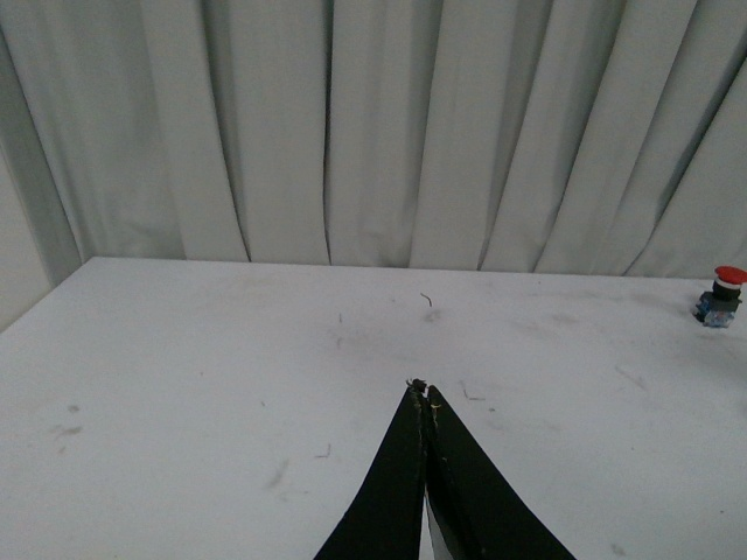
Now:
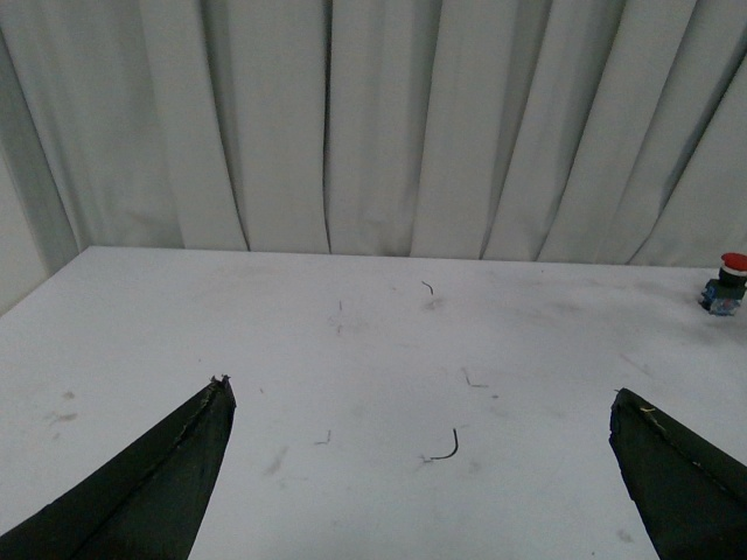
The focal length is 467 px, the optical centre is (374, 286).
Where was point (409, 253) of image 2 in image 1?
[408, 264]
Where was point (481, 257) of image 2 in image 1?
[479, 268]
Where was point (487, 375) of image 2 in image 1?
[484, 387]
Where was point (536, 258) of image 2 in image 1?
[533, 269]
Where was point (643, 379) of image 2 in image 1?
[638, 392]
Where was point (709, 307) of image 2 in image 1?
[703, 319]
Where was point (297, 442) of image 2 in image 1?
[297, 456]
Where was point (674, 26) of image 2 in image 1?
[667, 45]
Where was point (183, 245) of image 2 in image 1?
[185, 256]
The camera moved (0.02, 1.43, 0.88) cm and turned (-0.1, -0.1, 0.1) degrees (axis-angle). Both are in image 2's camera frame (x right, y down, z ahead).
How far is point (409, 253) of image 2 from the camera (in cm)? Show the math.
Match in image 1: (408, 264)
Lens distortion: small
Corrected for the turn = (408, 264) rotated by (0.1, 0.1, -0.1) degrees = (409, 263)
Shift in y = 263 - 253 = 10 px
Pixels from centre = 263 - 286 = -23 px
Depth = (focal length · move down - pixels from centre · move ahead) / shift = (467 · 1.43 - (-23) · 0.88) / 10 = (667.81 - (-20.24)) / 10 = 688.05 / 10 = 68.8 cm
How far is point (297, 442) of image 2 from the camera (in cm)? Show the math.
Match in image 1: (297, 456)
Lens distortion: small
Corrected for the turn = (297, 456) rotated by (0.1, 0.1, -0.1) degrees = (298, 455)
Shift in y = 455 - 442 = 13 px
Pixels from centre = 455 - 286 = 169 px
Depth = (focal length · move down - pixels from centre · move ahead) / shift = (467 · 1.43 - 169 · 0.88) / 13 = (667.81 - 148.72) / 13 = 519.09 / 13 = 39.9 cm
